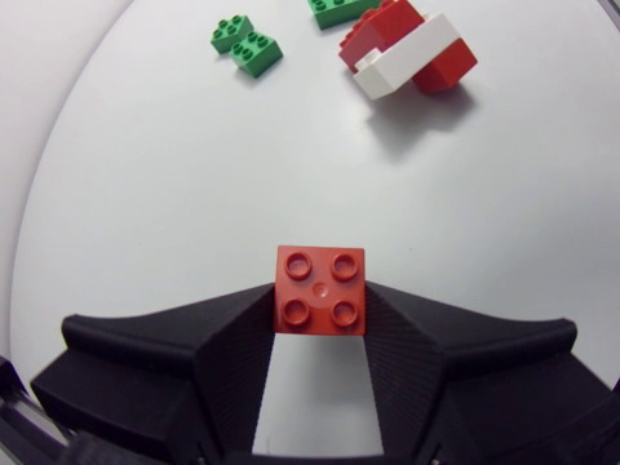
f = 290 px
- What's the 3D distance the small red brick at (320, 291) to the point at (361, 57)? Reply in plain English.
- Straight line: 14.1 centimeters.
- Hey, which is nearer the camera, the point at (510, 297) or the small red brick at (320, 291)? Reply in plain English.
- Should be the small red brick at (320, 291).
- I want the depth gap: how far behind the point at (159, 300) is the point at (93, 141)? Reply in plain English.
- Around 9.3 centimeters, I think.
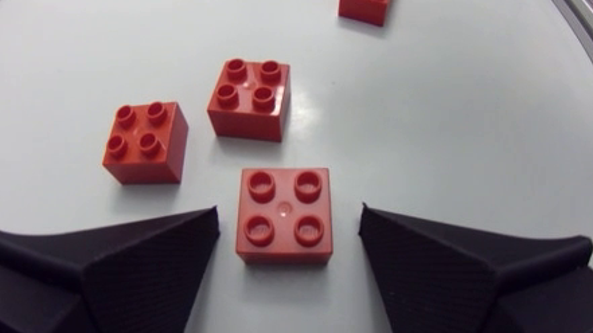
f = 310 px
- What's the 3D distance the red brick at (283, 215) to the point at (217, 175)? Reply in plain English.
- Straight line: 3.7 centimeters.
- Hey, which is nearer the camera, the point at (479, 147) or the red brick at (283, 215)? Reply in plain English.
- Should be the red brick at (283, 215).
